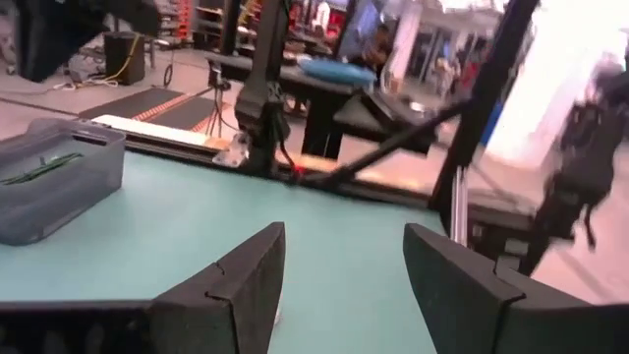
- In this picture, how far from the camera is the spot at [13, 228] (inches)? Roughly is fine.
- Roughly 15 in
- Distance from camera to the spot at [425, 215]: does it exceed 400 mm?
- Yes
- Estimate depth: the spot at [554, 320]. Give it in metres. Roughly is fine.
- Roughly 0.05 m
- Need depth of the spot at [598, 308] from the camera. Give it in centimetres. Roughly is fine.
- Roughly 4 cm
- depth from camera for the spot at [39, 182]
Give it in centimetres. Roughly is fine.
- Roughly 38 cm
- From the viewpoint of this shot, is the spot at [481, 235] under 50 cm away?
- No
